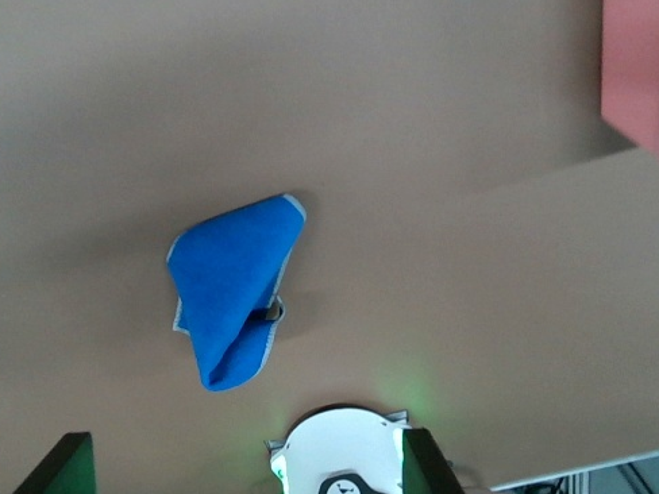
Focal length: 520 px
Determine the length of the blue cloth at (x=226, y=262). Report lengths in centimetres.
17.1 cm.
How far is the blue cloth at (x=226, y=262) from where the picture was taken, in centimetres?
48.8 cm.
